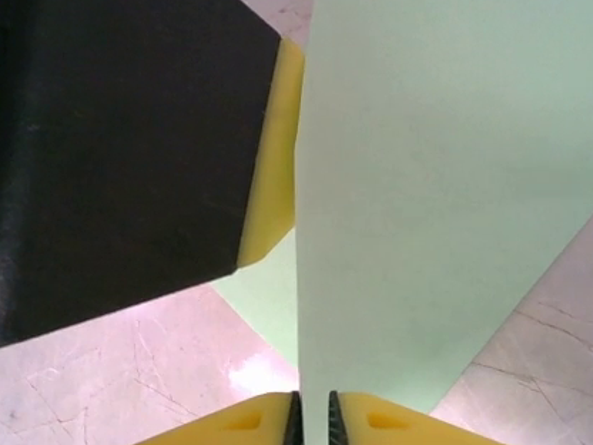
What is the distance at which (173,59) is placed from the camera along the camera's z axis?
7.5 centimetres

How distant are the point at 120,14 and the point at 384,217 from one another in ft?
0.35

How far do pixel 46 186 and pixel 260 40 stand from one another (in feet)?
0.12

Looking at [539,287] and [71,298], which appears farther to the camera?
[539,287]

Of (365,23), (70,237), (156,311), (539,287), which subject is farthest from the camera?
(156,311)

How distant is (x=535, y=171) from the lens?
0.14 metres

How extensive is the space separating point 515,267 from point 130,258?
105mm

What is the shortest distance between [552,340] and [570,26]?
0.08 m

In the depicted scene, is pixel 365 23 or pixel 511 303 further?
pixel 365 23

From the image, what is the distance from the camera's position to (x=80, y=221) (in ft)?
0.24

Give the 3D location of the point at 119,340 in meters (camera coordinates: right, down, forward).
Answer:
(-0.064, 0.043, 0.204)

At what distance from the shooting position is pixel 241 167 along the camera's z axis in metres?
0.09

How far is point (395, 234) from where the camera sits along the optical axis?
0.16 metres

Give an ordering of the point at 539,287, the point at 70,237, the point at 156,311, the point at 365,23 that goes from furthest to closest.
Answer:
the point at 156,311 → the point at 365,23 → the point at 539,287 → the point at 70,237

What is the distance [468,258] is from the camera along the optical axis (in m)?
0.15

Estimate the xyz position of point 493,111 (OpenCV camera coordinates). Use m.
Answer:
(0.054, -0.030, 0.151)

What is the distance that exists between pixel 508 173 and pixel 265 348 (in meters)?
0.09

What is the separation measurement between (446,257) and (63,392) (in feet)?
0.50

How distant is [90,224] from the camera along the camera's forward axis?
7.3cm

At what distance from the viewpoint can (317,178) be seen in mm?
174

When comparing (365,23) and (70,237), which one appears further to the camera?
(365,23)

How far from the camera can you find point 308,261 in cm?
17.4

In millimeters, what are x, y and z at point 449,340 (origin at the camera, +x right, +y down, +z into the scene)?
(42, 32, 152)
